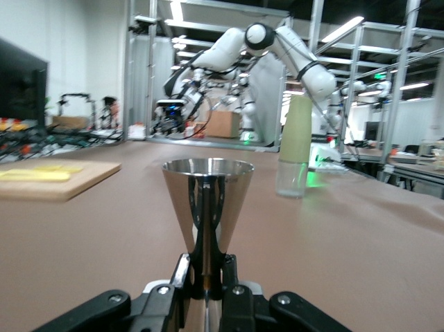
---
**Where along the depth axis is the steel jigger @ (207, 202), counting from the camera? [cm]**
It's about 11.5 cm away.

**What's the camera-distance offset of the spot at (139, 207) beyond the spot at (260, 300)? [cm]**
Estimated 35.2 cm.

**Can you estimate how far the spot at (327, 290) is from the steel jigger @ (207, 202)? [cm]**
approx 21.4 cm

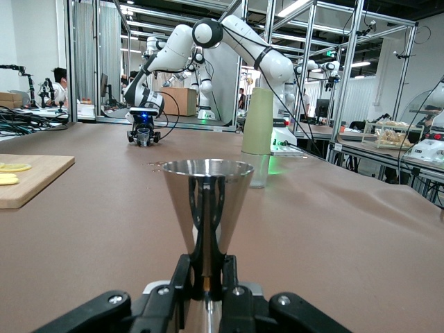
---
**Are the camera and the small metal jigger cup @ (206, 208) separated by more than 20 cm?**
no

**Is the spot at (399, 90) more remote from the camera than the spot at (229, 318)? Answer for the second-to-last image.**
yes

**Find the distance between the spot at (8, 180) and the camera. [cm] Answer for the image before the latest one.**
49.4 cm or so.

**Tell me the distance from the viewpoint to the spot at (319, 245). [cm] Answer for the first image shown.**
Looks like 37.3 cm.

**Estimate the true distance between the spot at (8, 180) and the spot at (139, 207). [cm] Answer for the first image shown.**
Roughly 25.8 cm in a straight line.

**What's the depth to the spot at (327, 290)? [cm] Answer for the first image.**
Its depth is about 26.5 cm.

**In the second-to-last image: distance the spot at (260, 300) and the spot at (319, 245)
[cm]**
I get 28.4 cm.

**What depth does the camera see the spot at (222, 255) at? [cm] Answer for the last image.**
Close to 13.0 cm.

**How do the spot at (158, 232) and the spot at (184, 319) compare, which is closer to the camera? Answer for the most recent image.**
The closer one is the spot at (184, 319).

